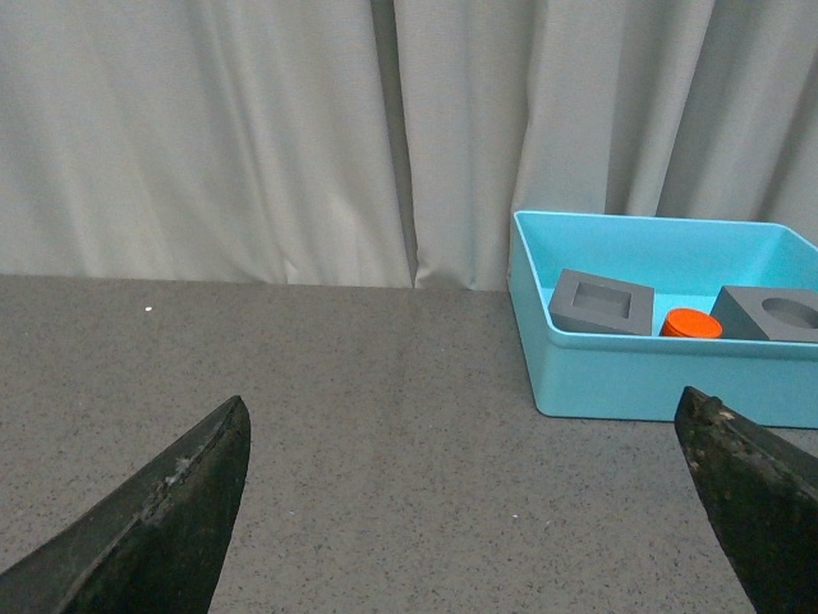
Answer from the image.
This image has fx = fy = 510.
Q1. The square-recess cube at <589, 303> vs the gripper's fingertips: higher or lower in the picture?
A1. higher

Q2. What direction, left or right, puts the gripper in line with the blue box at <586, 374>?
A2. right

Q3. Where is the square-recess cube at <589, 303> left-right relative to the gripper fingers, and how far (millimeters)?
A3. 163 right

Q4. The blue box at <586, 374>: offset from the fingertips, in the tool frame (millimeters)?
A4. 140 right, 190 down and 267 forward

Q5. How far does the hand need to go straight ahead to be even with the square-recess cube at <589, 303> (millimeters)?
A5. 346

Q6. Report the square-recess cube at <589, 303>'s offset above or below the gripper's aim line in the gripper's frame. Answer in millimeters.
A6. 166 down

